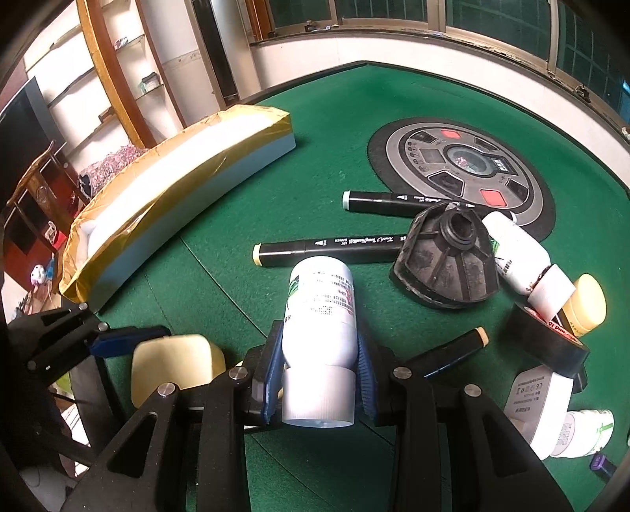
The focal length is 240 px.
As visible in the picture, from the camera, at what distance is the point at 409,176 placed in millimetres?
195

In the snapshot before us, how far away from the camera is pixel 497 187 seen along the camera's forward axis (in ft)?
0.583

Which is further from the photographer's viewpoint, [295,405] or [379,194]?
[379,194]

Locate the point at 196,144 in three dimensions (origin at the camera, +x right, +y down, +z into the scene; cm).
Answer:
(-16.6, -17.0, 27.7)

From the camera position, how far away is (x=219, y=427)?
51 millimetres

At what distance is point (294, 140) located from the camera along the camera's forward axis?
237mm

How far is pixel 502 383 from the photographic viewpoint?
9.7cm

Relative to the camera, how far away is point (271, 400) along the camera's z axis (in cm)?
6.9

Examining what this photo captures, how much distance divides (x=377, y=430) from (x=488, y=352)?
3.09 inches

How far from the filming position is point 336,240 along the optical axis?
0.491 ft

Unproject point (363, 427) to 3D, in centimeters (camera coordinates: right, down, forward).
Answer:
(2.4, 8.1, 10.2)

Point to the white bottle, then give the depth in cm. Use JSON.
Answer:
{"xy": [320, 315], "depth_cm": 9.3}

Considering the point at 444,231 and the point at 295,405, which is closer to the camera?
the point at 295,405

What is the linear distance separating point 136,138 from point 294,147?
1706 millimetres

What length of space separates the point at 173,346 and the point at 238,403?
0.070 m

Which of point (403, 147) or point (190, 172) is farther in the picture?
point (403, 147)

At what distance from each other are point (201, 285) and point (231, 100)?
5.777 feet

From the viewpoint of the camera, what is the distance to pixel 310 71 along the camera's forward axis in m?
1.227
